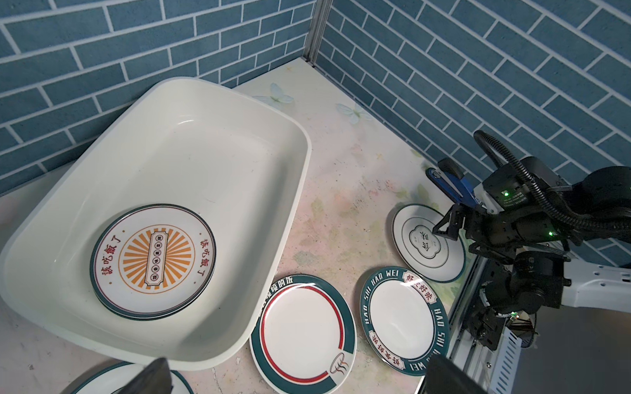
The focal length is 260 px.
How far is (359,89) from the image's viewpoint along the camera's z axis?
87.5 centimetres

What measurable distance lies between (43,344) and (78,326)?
0.07 meters

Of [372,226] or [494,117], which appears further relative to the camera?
[494,117]

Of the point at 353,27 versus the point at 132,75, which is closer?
the point at 132,75

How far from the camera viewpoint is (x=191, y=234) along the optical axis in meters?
0.43

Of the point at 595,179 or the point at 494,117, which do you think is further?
the point at 494,117

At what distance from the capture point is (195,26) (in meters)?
0.52

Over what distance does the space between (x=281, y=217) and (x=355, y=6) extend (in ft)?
2.04

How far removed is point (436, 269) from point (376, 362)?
9.47 inches

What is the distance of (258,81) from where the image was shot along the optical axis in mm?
733

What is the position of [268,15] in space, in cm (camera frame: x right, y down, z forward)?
(-11.9, -41.3, 66.6)

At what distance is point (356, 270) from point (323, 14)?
0.70 meters

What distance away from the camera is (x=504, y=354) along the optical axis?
521 millimetres

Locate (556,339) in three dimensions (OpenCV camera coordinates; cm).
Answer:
(51.5, 28.8, 57.6)

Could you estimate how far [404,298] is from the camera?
20.37 inches

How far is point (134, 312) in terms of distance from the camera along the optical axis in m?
0.34

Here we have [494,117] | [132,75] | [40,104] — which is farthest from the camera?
[494,117]

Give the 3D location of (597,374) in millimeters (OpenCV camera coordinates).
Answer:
(588, 347, 563)

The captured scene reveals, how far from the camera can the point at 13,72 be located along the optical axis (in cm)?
34.4

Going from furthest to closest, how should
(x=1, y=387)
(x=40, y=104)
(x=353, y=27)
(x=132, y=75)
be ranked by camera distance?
(x=353, y=27) > (x=132, y=75) > (x=40, y=104) > (x=1, y=387)

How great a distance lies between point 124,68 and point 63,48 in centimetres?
8.9

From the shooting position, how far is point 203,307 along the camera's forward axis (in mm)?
395

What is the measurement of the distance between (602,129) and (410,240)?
435 mm
